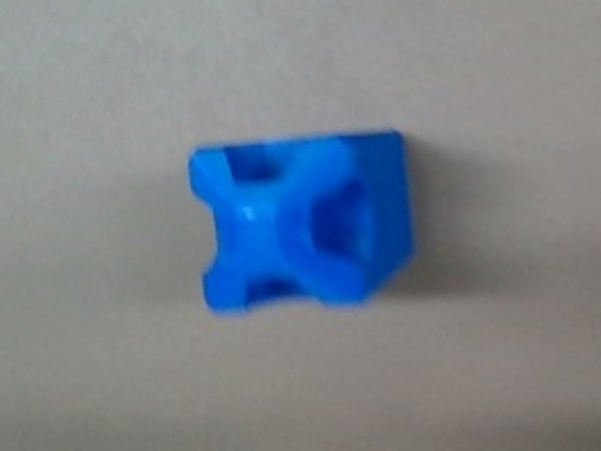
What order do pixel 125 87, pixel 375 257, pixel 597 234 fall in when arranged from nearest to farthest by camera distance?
pixel 375 257 → pixel 597 234 → pixel 125 87

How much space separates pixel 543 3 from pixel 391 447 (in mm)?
166

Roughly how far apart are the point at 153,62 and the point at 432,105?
0.335ft

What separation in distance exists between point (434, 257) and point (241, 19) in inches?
4.24

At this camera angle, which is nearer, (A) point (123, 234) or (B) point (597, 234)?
(B) point (597, 234)

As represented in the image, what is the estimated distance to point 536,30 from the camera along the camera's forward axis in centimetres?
28.6

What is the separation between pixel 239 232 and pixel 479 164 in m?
0.104

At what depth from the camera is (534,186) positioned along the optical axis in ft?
0.959

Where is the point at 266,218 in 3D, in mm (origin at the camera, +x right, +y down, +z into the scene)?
(-8, -2, 226)

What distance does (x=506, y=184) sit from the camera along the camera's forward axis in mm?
295

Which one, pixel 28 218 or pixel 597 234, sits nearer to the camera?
pixel 597 234

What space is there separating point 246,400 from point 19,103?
0.453 feet

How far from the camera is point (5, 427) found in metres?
0.358

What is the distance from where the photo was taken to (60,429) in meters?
0.352

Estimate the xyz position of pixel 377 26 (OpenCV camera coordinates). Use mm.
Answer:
(27, -69, 301)

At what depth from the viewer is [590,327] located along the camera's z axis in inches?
11.50

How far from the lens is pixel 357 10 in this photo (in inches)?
11.90

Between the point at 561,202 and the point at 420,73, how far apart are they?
66 millimetres

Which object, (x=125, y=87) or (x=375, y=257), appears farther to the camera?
(x=125, y=87)

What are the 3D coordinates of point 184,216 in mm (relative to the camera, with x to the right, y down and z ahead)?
(-41, -3, 328)

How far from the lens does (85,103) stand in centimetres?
33.4

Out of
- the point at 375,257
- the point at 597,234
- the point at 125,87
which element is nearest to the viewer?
the point at 375,257

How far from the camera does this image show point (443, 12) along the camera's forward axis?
0.965ft
